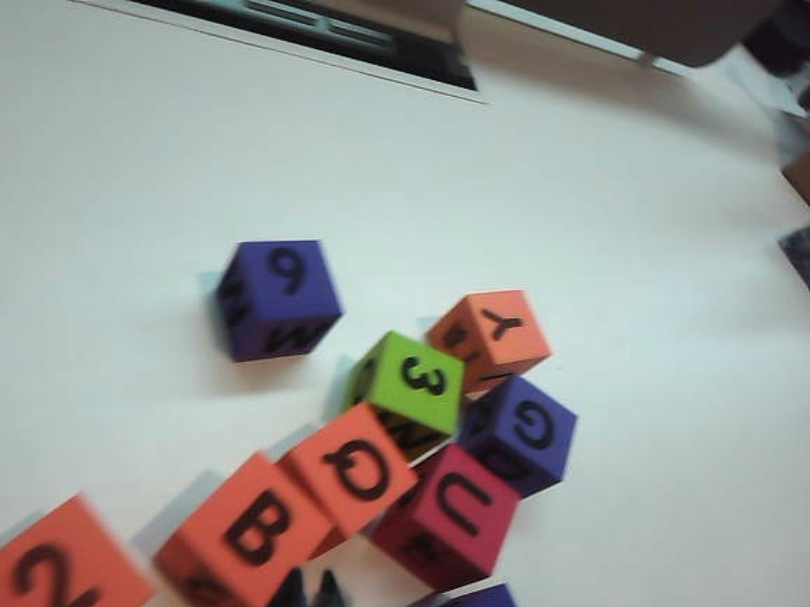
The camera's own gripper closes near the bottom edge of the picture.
How far ahead of your fingertips is the green cube at pixel (407, 379), counting only the way the gripper faces (inches)? Digits only. 9.3
Identify whether the green cube at pixel (407, 379) is left or right of the gripper in the image. right
How far forward is the orange foam cube at pixel (348, 465), measured from the fingertips along where the gripper points (inches)? Digits only. 7.1
